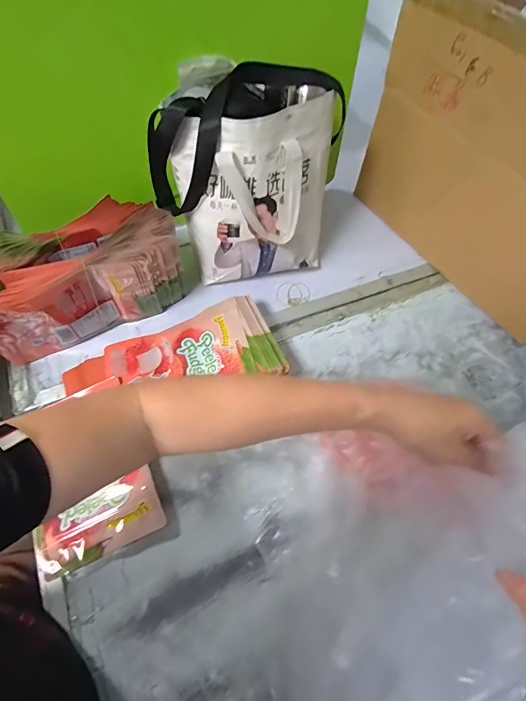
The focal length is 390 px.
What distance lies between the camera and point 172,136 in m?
0.503

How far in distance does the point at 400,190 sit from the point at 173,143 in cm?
41.4

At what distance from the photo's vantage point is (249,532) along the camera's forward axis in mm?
502

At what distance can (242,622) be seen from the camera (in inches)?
17.89

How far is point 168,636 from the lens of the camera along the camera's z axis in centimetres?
44.6

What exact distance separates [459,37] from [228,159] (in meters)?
0.347

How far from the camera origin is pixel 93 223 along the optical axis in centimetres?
55.0

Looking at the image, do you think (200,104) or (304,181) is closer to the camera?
(200,104)

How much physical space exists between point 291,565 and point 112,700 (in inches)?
9.23

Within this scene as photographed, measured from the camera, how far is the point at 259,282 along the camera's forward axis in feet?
2.310

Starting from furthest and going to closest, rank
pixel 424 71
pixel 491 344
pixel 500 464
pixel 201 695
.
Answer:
1. pixel 491 344
2. pixel 424 71
3. pixel 201 695
4. pixel 500 464

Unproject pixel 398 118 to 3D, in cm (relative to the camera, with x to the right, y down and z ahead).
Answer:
(22.9, -39.1, 65.0)

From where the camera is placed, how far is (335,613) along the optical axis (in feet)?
1.441

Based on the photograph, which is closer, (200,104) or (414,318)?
(200,104)

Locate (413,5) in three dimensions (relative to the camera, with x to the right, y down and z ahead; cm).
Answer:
(20.3, -46.8, 52.2)

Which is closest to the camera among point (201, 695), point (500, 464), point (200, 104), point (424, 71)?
point (500, 464)

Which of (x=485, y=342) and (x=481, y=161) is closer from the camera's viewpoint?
(x=481, y=161)

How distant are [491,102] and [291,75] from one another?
275 mm

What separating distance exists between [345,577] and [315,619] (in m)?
0.056

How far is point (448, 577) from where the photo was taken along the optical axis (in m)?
0.420

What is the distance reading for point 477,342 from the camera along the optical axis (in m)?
0.664

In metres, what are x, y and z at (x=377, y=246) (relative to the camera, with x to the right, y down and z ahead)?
(0.227, -0.207, 0.766)

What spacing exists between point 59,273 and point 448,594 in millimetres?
596
